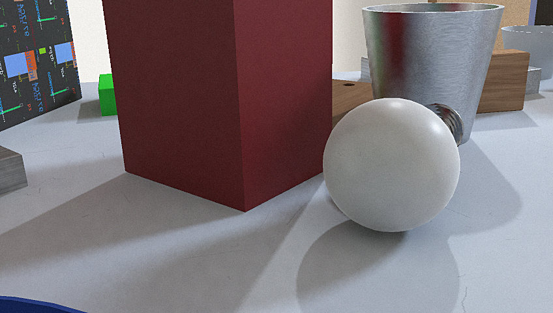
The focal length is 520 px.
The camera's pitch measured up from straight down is 71 deg.
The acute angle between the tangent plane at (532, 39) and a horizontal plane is 77 deg.
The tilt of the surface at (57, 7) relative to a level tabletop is 90 deg.
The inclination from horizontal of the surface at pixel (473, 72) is 81 deg.
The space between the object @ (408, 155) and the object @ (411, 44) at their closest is 39 mm.
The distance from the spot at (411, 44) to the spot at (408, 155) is 118 mm.
